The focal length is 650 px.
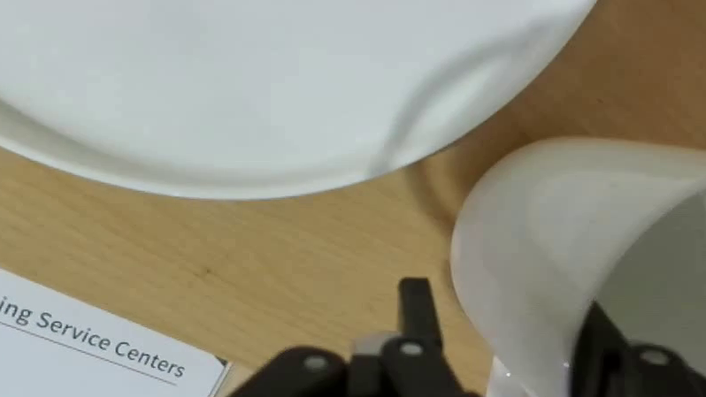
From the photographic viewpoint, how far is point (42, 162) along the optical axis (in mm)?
182

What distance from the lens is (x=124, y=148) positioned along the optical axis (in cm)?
19.3

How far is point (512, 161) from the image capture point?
0.222m

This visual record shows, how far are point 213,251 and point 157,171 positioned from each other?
0.034 meters

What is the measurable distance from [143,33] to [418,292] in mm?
106

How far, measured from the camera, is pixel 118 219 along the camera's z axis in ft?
0.673

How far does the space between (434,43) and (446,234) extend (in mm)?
69

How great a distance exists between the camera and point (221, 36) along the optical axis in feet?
0.635

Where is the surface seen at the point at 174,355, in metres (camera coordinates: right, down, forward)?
(-0.069, 0.061, 0.252)

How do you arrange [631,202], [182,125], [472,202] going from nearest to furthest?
[631,202] < [182,125] < [472,202]

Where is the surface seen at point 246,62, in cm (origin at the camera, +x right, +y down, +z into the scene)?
(-3.1, -4.0, 19.7)

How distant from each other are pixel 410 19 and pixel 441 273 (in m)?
0.091

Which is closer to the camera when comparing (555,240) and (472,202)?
(555,240)

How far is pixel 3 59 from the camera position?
0.594ft

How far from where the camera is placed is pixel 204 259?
215mm

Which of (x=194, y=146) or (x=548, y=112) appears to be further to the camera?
(x=548, y=112)

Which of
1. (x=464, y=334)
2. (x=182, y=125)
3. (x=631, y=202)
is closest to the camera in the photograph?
(x=631, y=202)

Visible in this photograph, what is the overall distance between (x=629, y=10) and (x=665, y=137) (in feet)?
0.170

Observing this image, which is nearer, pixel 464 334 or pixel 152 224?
pixel 152 224

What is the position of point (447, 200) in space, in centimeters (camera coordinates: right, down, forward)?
(3.4, 0.1, 23.3)

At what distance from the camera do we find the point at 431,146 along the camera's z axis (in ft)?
0.697

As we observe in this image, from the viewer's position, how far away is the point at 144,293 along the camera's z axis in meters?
0.213

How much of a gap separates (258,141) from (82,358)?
112mm
